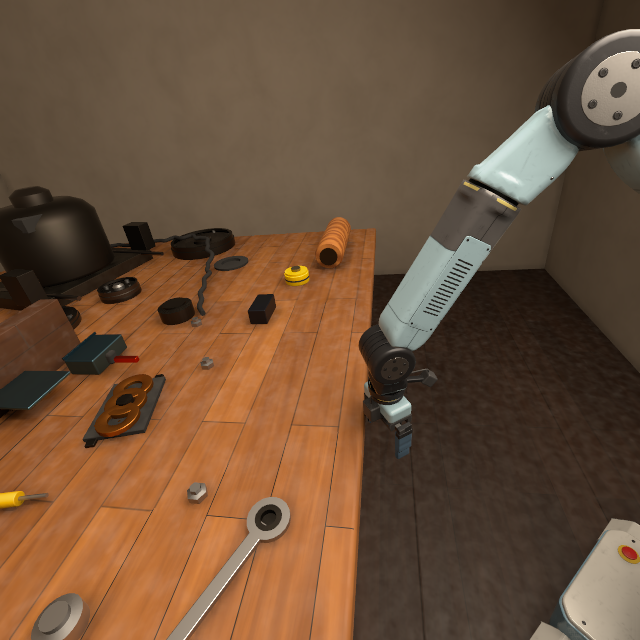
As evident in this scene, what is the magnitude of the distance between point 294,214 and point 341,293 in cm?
196.4

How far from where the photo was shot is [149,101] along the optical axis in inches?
107.81

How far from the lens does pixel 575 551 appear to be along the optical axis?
1194 mm

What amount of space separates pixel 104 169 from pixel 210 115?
1082mm

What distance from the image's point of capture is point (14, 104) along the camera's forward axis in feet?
9.505

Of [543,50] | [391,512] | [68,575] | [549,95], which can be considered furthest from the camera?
[543,50]

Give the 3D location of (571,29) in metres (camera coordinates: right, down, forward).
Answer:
(1.506, -1.739, 2.184)

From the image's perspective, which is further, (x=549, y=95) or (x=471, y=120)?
(x=471, y=120)

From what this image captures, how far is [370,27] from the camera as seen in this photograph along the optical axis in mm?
2319

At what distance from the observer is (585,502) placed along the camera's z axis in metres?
1.326

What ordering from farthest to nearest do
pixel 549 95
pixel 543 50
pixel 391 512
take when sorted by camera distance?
pixel 543 50, pixel 391 512, pixel 549 95

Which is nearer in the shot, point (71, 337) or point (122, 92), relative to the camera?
point (71, 337)

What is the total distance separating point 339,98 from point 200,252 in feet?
5.422

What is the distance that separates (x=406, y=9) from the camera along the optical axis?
2248 millimetres

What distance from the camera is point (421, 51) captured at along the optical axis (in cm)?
234.4

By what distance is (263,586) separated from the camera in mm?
507

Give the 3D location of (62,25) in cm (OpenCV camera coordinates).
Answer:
(-181.1, -207.1, 256.5)

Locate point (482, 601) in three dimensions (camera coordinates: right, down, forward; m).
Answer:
(0.493, 0.854, 1.107)

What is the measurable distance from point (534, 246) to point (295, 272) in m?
2.387

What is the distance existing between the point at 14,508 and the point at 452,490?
1.350 meters

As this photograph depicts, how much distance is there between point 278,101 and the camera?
2612 mm

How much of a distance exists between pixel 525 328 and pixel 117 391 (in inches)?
89.01

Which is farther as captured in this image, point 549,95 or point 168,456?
point 168,456
